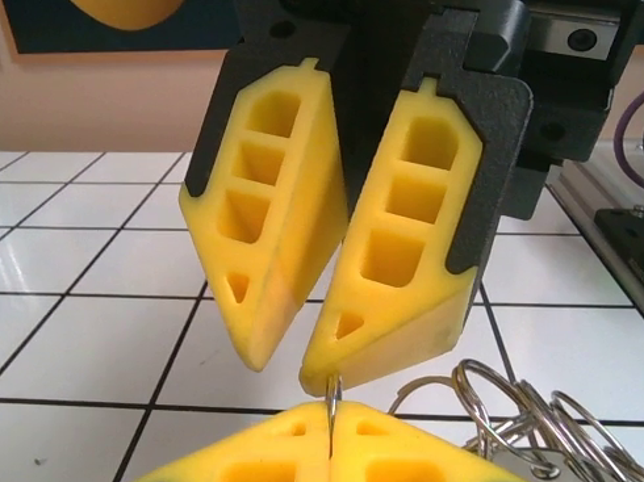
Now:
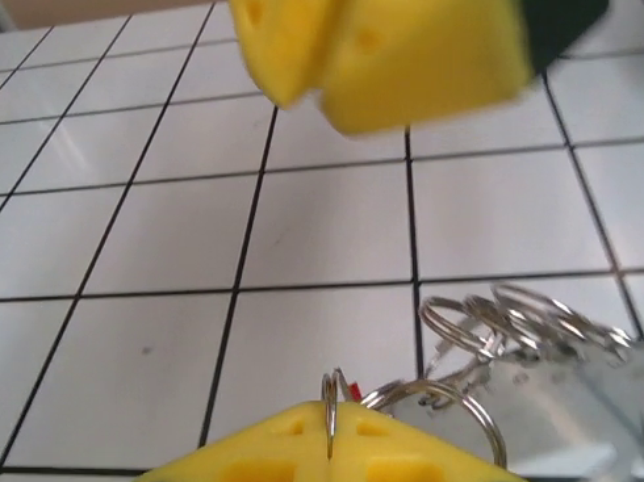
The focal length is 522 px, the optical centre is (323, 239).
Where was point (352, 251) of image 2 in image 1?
[275, 379]
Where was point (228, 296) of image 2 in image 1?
[140, 411]
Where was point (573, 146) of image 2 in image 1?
[491, 304]
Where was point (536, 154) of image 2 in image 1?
hidden
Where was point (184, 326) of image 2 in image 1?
[87, 438]
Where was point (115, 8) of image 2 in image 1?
[91, 144]
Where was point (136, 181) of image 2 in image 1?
[72, 293]
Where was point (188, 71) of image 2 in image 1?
[147, 204]
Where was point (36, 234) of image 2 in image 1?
out of view
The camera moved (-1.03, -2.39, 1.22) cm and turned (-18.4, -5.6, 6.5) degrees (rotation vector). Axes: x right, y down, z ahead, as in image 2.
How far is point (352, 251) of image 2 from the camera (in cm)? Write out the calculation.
Match in image 1: (275, 379)
Lens distortion: small
Without the rotation = (275, 379) rotated by (18.4, 5.6, -6.5) degrees = (333, 210)
Disparity in y = 210 − 251 = -41 px
Pixels from centre = 210 − 239 = -29 px
Depth = (focal length × move down − pixels from centre × move ahead) ÷ disparity = (522 × (-2.39) − (-29) × 1.22) ÷ (-41) = (-1247.58 − (-35.38)) ÷ (-41) = -1212.2 ÷ (-41) = 29.6 cm
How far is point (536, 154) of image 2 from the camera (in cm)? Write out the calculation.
Match in image 1: hidden, so can't triangulate
Depth ≈ 32.6 cm
